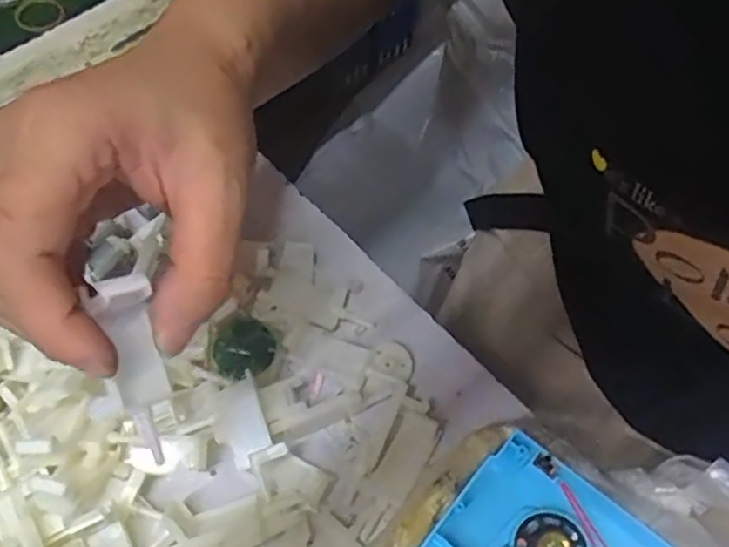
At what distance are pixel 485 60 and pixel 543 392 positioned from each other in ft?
1.322

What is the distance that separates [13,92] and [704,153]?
36.6 cm

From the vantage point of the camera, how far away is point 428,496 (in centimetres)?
25.8

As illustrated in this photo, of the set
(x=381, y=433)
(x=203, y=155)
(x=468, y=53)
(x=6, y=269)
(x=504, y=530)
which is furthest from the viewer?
(x=468, y=53)

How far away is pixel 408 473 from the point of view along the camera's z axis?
29.5 cm

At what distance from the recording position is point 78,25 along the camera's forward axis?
423 mm

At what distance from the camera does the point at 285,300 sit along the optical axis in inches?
13.22

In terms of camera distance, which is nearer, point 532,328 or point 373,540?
point 373,540

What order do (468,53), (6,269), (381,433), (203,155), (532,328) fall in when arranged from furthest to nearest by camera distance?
(468,53), (532,328), (381,433), (203,155), (6,269)

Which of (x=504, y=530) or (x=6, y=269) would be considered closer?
(x=6, y=269)

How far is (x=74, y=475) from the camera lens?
0.912ft

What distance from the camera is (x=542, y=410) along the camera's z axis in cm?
40.6

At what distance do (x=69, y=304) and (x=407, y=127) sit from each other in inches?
25.63

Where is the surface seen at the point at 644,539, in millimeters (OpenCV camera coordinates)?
(113, 107, 265)

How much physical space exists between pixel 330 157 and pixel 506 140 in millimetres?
195

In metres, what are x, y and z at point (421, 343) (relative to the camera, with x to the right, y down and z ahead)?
(0.029, 0.036, 0.338)

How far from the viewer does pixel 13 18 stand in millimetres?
443

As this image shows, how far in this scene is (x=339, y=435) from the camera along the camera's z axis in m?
0.313

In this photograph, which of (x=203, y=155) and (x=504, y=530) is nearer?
(x=203, y=155)

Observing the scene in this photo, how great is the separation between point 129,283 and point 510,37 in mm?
582

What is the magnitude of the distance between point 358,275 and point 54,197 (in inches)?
7.69

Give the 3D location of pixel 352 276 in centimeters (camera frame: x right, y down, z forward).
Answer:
(-0.6, 0.2, 35.5)

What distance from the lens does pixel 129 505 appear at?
281mm
